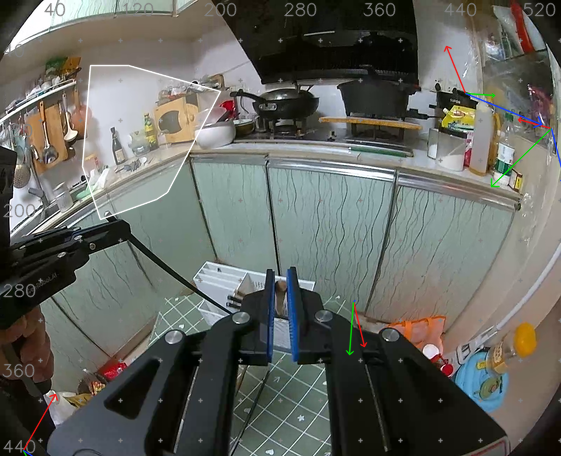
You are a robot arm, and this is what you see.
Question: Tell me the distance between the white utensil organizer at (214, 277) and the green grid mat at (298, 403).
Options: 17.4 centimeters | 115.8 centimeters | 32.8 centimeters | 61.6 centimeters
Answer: 32.8 centimeters

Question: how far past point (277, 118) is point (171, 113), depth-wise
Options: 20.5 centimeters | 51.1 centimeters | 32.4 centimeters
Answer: 20.5 centimeters

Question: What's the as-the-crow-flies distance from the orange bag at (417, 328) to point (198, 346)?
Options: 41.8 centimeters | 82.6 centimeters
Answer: 82.6 centimeters

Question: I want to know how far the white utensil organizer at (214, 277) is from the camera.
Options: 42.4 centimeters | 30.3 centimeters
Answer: 42.4 centimeters

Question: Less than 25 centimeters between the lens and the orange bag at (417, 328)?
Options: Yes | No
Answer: No

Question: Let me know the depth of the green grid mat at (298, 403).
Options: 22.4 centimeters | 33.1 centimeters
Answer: 33.1 centimeters

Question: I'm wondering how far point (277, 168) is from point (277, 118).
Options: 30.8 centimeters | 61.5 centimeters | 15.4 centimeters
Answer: 30.8 centimeters

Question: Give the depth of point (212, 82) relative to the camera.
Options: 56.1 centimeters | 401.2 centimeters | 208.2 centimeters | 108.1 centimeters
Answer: 108.1 centimeters

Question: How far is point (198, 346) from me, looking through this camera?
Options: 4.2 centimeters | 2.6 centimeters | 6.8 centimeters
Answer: 6.8 centimeters

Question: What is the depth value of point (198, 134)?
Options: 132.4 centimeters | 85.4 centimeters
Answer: 85.4 centimeters

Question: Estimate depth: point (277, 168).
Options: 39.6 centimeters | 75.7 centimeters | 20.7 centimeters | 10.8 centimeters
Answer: 75.7 centimeters

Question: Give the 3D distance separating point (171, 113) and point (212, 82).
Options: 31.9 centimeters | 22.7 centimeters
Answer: 31.9 centimeters

